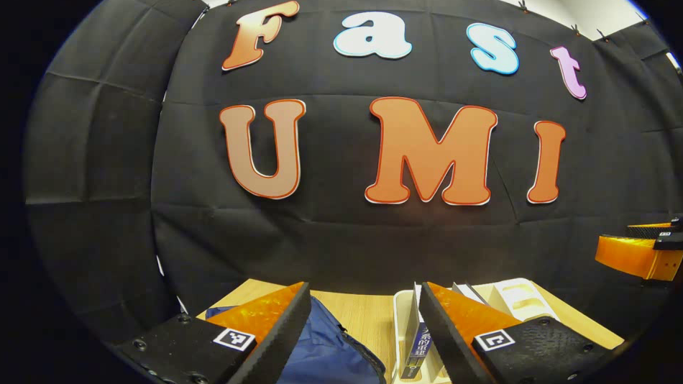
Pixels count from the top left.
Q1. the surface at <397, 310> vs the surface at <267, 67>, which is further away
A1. The surface at <267, 67> is further.

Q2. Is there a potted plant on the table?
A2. No, there is no potted plant on the table.

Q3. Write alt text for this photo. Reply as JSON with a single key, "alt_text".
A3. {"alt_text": "A gripper with black and orange fingers above a wooden table holding a blue item and a white container, with colourful letters reading Fast UMI on a black curtain behind."}

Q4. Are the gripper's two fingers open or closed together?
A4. Open, spread apart

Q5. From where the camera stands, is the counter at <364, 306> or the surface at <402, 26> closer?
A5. I'd say the surface at <402, 26>.

